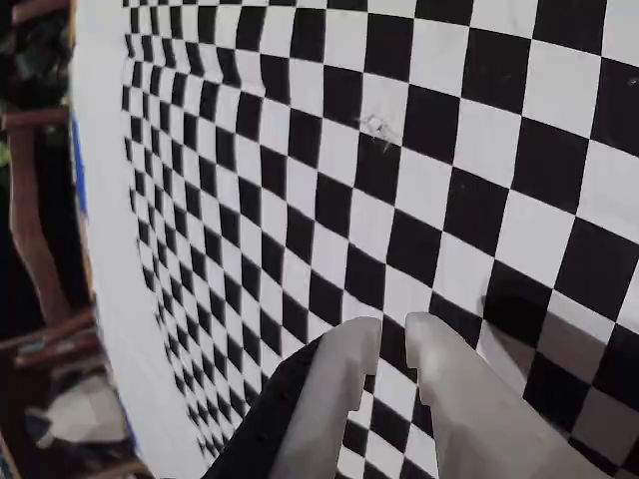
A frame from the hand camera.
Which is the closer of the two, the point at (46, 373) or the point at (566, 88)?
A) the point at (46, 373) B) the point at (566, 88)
B
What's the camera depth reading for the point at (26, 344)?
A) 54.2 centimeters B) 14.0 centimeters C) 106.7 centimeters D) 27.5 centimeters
C
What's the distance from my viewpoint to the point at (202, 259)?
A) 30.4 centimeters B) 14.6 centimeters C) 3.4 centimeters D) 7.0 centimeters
A
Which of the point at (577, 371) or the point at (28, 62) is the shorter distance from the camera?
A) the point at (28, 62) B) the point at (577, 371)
B
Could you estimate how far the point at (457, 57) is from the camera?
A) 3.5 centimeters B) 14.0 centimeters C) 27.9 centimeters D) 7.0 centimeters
B
